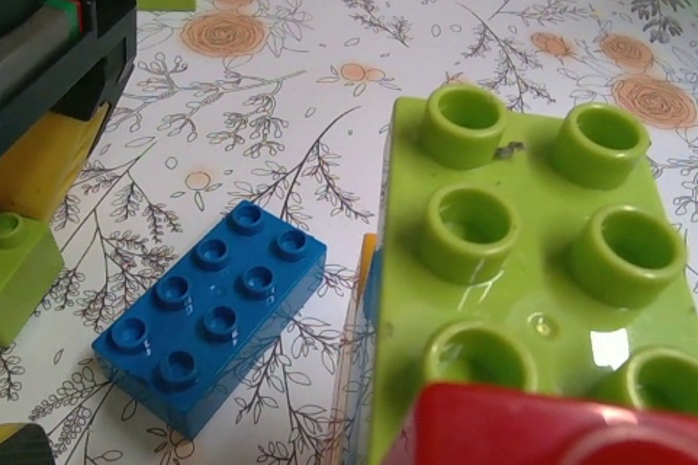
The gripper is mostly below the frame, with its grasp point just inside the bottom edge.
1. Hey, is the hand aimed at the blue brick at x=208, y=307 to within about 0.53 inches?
No.
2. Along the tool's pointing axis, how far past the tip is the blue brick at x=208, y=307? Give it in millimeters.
59 millimeters.
